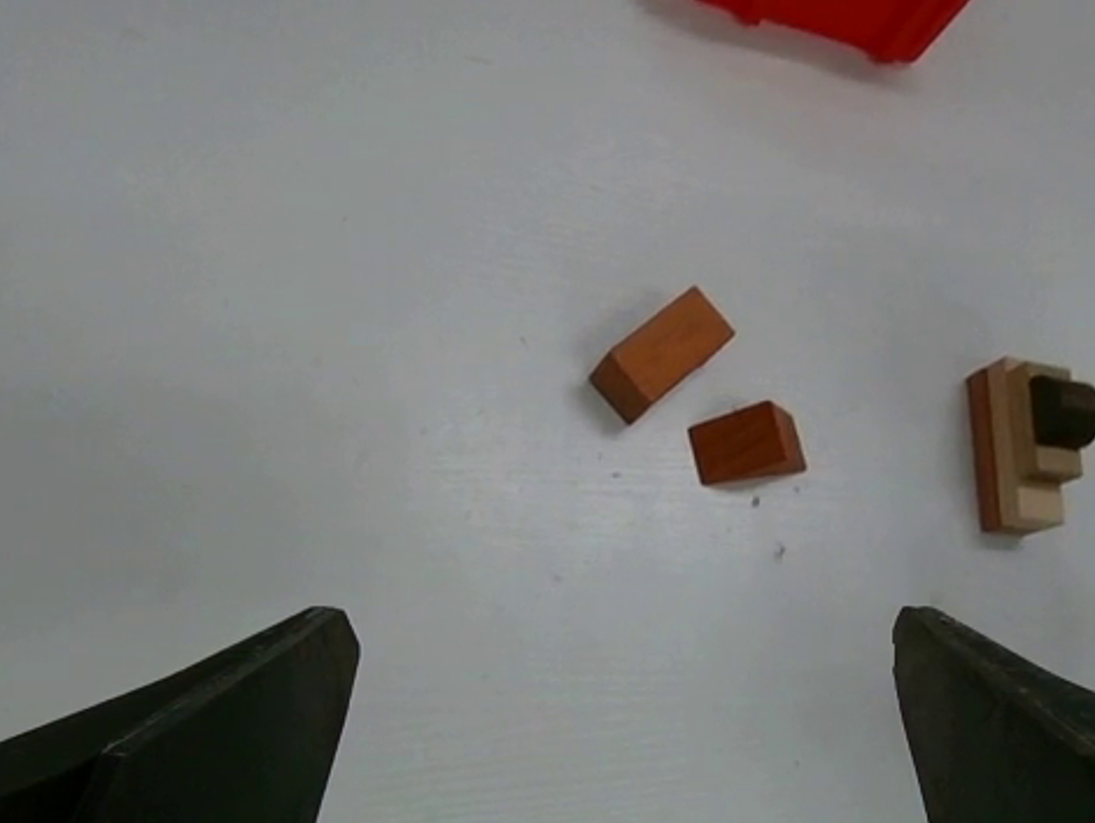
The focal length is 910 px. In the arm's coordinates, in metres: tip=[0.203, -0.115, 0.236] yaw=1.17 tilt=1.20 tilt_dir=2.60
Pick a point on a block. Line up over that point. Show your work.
Block: at (686, 332)
Going straight down, the gripper lands at: (439, 725)
Offset right in the image ≈ 0.094 m
Offset up in the image ≈ 0.171 m
Image right, in the arm's axes = (cos(yaw), sin(yaw)) = (cos(1.17), sin(1.17)) = (0.390, 0.921)
Image up, in the arm's axes = (-sin(yaw), cos(yaw)) = (-0.921, 0.390)
Move = offset right × image right + offset up × image up = 0.094 × (0.390, 0.921) + 0.171 × (-0.921, 0.390) = (-0.121, 0.153) m
Goal = tip + move = (0.203, -0.115) + (-0.121, 0.153) = (0.082, 0.038) m
Length of the move = √((-0.121)² + 0.153²) = 0.195 m
Lined up already (within 0.02 m)? 0.195 ≥ 0.02, so no
